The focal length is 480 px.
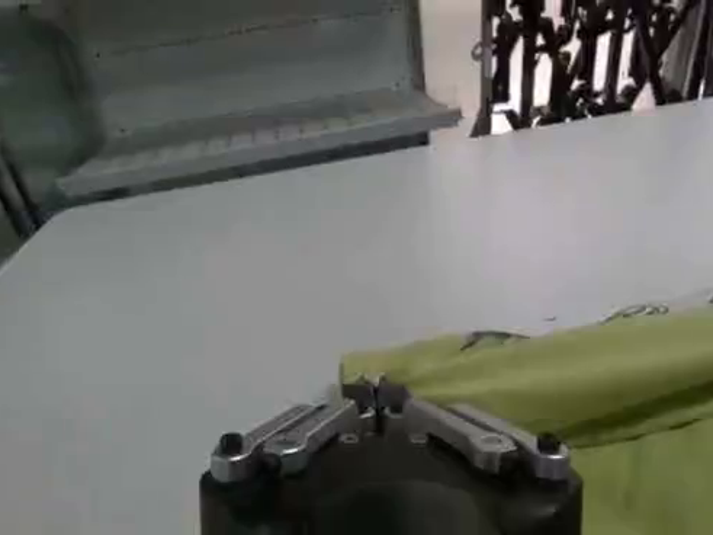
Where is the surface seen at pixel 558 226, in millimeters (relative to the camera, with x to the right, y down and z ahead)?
(173, -36, 416)

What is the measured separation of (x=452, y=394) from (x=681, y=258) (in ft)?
0.80

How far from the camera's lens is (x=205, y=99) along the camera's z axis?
132.7 centimetres

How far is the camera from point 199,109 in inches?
52.68

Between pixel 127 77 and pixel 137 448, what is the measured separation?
50.55 inches

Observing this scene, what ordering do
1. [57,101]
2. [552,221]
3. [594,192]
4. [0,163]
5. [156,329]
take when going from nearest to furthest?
[156,329] → [552,221] → [594,192] → [0,163] → [57,101]

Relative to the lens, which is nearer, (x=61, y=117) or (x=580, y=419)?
(x=580, y=419)

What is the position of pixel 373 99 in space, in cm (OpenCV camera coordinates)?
(4.6, -45.1, 129.7)

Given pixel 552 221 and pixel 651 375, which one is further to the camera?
pixel 552 221

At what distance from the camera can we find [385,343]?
30.5 cm

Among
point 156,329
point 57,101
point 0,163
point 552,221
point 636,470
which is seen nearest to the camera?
point 636,470

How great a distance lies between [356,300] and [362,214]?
0.524ft

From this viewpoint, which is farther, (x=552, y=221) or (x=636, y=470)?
(x=552, y=221)

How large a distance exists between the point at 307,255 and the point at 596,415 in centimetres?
27.1

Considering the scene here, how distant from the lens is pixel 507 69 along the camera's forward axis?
131.6 cm

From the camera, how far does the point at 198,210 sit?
0.57 metres

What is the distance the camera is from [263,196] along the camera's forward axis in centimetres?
57.5

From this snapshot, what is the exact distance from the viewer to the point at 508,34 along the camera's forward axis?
1244mm

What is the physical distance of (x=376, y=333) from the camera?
12.40 inches

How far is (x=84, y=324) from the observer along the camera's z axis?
370 millimetres

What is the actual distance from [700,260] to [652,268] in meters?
0.03

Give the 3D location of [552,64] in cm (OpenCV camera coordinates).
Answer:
(45.8, -47.4, 113.3)

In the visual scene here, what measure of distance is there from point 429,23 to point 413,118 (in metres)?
0.44
